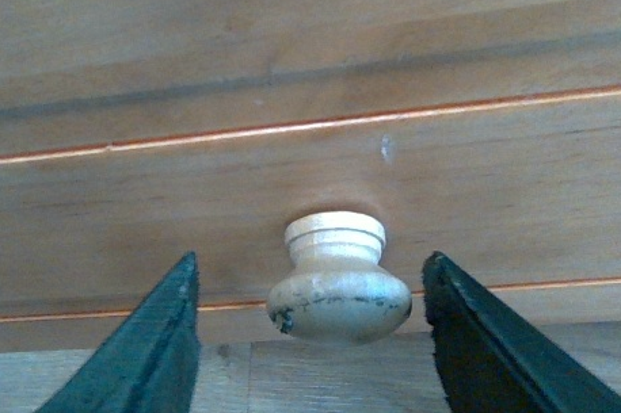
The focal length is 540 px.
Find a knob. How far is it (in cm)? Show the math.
Pixel: (338, 298)
Opposite edges: (339, 211), (339, 343)
Size in pixels = 343 - 211 = 132 px
True size ≈ 2.3 cm
Distance from the camera = focal length × true size / size in pixels = 540 × 2.3 / 132 = 9.4 cm
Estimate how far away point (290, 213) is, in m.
0.103
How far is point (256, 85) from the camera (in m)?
0.078
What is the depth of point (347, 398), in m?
0.388
